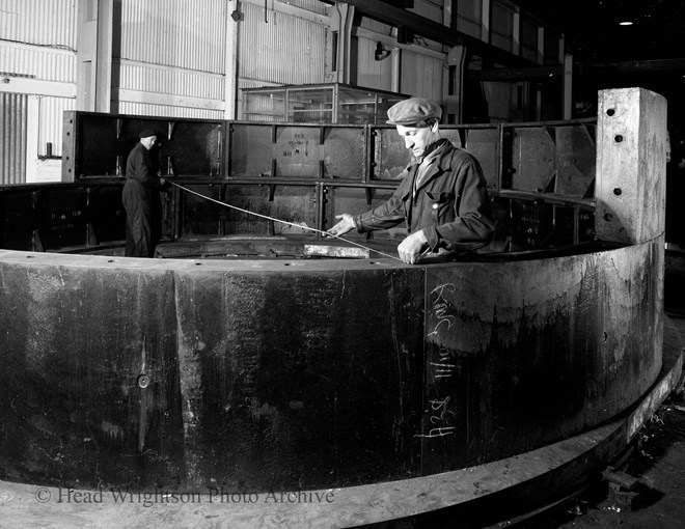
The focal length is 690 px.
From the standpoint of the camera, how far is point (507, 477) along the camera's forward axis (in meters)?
2.88

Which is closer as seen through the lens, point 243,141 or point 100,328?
point 100,328

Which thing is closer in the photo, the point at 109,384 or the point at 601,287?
the point at 109,384

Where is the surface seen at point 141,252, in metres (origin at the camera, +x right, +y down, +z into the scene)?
(-2.56, -0.15, 8.73)

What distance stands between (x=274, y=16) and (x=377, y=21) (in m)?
3.11

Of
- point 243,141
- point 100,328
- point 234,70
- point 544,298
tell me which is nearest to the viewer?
point 100,328

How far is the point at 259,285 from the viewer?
8.47ft

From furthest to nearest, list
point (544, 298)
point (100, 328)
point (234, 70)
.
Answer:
point (234, 70)
point (544, 298)
point (100, 328)

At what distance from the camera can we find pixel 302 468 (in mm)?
2670

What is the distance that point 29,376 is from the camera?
2.63 m

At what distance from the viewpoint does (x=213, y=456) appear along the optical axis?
8.55 ft

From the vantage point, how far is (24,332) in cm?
263

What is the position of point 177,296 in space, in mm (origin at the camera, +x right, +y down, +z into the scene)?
(-615, 118, 2564)

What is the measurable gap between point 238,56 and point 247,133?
5.07m

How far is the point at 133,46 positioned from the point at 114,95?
1.08 m

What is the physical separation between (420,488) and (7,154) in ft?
36.3

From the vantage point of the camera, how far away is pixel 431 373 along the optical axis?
9.22 ft

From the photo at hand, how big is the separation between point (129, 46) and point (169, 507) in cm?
1203

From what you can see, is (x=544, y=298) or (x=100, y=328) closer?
(x=100, y=328)

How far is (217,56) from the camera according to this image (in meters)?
14.7

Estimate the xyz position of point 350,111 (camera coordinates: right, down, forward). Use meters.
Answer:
(0.17, -3.33, 14.89)

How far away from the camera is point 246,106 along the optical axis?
15039 mm

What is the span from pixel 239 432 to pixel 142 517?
1.46ft
